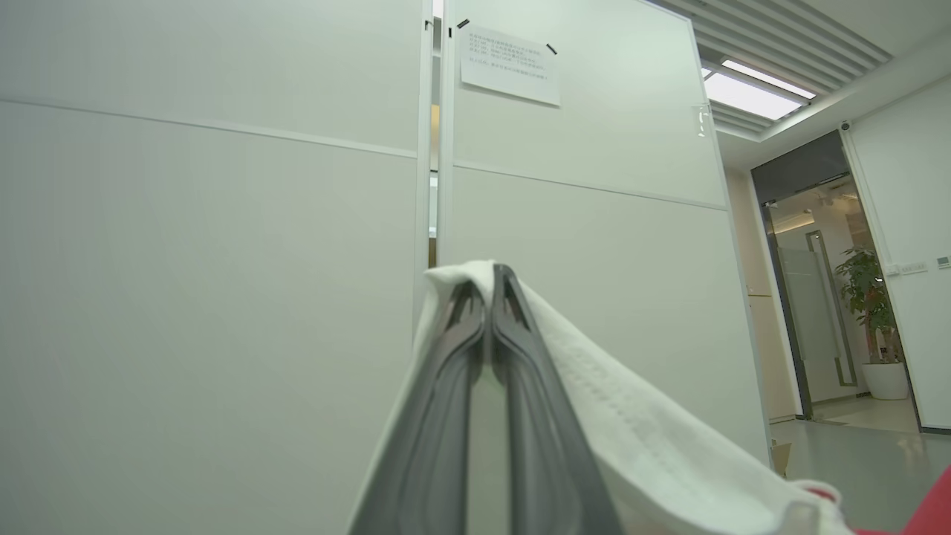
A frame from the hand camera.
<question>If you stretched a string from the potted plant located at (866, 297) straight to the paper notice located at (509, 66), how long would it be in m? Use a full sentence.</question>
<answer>From the potted plant located at (866, 297) to the paper notice located at (509, 66) it is 4.56 meters.</answer>
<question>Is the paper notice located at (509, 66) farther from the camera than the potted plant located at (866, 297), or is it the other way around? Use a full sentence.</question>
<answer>Of the paper notice located at (509, 66) and the potted plant located at (866, 297), the one with the larger depth is the potted plant.</answer>
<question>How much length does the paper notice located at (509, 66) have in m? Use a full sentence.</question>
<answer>A ruler laid along the paper notice located at (509, 66) would read about 0.31 meters.</answer>
